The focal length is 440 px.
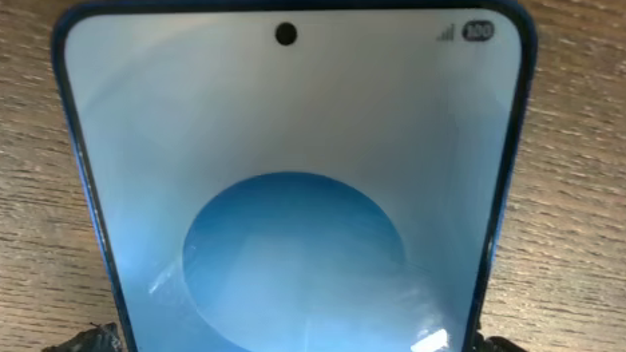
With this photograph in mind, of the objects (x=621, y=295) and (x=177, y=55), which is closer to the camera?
(x=177, y=55)

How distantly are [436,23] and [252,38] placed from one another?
28 millimetres

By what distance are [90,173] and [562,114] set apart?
0.286 ft

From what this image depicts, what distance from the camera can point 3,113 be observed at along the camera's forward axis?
3.20 inches

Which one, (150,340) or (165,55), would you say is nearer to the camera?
(165,55)

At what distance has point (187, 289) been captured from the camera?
88 mm

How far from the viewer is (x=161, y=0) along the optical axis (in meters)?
0.071

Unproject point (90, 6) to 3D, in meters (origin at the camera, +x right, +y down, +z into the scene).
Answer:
(-0.037, -0.028, 0.072)

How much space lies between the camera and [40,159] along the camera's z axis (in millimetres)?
85

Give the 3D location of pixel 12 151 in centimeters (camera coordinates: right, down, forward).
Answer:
(-5.9, -0.5, 8.4)

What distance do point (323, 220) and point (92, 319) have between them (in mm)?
63

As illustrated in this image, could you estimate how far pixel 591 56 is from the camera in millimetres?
77

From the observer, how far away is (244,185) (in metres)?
0.079

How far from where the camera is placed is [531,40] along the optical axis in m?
0.072

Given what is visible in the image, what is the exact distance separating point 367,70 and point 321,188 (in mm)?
22

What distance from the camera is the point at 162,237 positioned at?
0.083m

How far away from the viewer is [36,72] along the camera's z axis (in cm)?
7.9

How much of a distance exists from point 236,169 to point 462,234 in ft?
0.146

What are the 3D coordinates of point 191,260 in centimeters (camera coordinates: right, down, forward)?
(-2.4, 1.7, 8.5)

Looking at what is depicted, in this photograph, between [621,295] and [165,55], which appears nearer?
[165,55]
